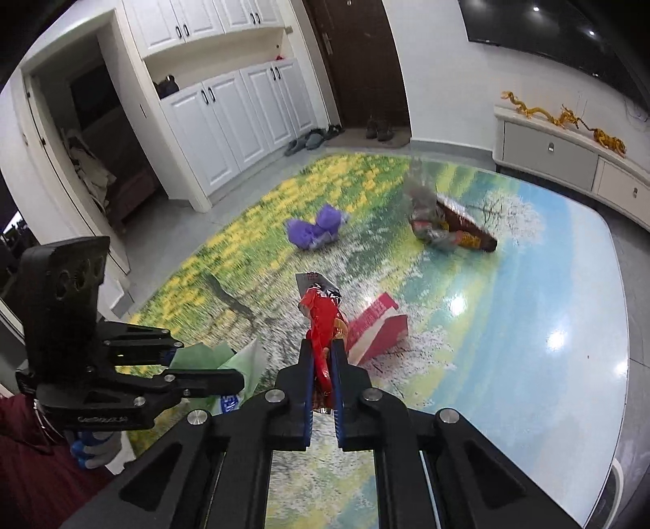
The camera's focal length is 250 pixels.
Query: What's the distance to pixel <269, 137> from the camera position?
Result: About 1.89 m.
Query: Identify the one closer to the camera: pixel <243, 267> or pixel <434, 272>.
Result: Pixel <434, 272>.
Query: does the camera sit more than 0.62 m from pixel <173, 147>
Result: Yes.
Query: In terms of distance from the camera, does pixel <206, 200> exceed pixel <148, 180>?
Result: No.
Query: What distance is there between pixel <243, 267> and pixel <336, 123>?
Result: About 2.56 m.
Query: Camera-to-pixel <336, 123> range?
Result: About 2.24 m.
